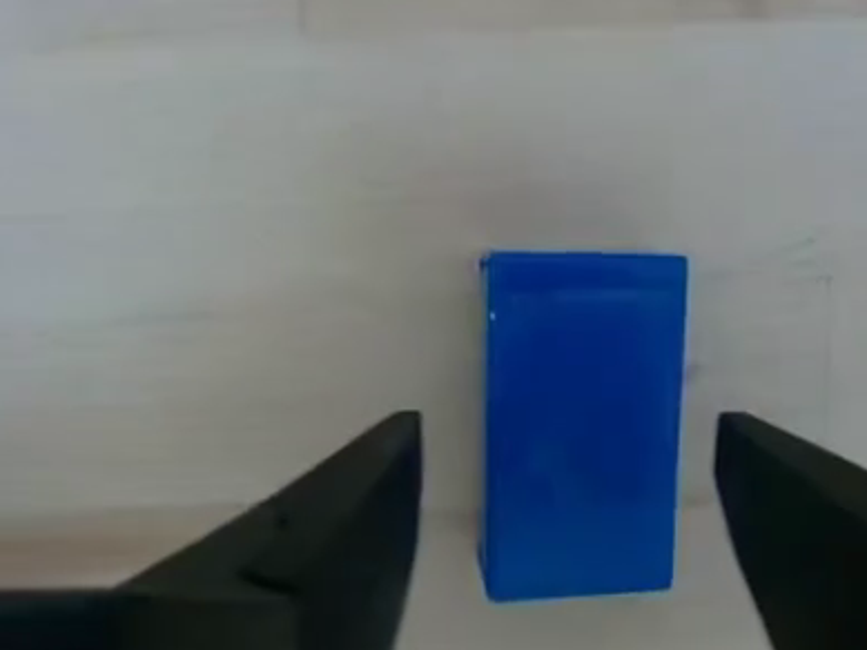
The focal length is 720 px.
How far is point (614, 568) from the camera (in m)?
0.118
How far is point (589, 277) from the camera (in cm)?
10.9
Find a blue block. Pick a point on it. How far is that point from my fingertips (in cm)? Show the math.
Where the fingertips would meet: pixel (567, 437), depth ~ 11.0 cm
Blue block: pixel (587, 421), depth ~ 11.2 cm
Ahead = object depth - fingertip depth = 11.2 - 11.0 = 0.2 cm
Right of the fingertips ~ 0.3 cm
Down from the fingertips ~ -0.2 cm
Distance = sqrt(ahead**2 + right**2 + down**2) = sqrt(0.2**2 + 0.3**2 + (-0.2)**2) = 0.4 cm
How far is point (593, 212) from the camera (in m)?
0.135
